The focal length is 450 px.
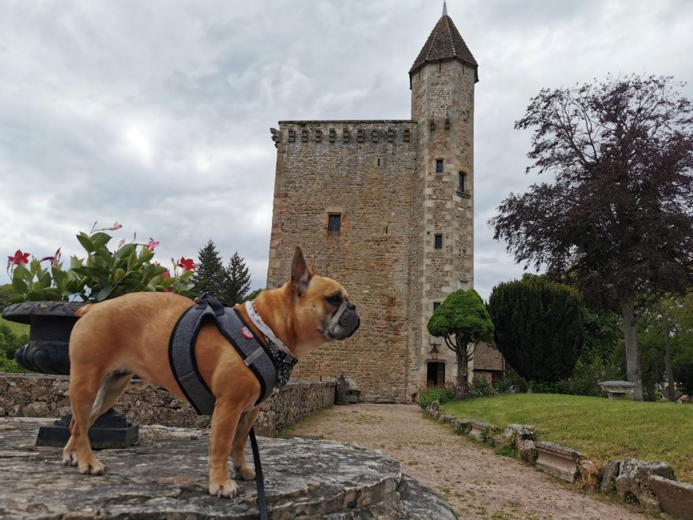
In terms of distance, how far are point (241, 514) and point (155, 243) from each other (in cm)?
201

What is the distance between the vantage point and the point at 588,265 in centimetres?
2025

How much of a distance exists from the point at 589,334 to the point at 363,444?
25.3 meters

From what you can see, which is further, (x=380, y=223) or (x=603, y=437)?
(x=380, y=223)

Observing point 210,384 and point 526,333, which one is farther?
point 526,333

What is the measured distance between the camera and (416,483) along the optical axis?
3.21 m

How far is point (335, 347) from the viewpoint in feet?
74.6

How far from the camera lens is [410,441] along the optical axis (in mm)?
9633

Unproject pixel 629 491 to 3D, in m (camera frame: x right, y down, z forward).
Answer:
(3.40, 2.77, 5.39)

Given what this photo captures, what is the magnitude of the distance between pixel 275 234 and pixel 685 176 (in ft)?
62.2

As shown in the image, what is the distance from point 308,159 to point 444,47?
31.4ft

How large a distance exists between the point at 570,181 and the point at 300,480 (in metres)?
22.3

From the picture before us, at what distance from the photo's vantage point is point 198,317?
6.78 ft

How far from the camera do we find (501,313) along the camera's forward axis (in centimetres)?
1900

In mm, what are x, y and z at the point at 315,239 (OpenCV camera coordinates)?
(-1688, -1107, 24062)

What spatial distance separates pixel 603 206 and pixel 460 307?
7581 mm

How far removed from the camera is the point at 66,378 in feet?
20.8

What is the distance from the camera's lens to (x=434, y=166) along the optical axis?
23.1 m

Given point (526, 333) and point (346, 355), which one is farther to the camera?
point (346, 355)

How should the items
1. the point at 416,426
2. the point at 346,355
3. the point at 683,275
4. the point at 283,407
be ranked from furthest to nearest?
1. the point at 346,355
2. the point at 683,275
3. the point at 416,426
4. the point at 283,407

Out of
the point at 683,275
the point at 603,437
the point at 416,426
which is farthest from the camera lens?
the point at 683,275

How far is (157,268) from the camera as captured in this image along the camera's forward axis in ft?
10.1

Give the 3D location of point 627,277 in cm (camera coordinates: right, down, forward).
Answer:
(1105, 71, 1767)
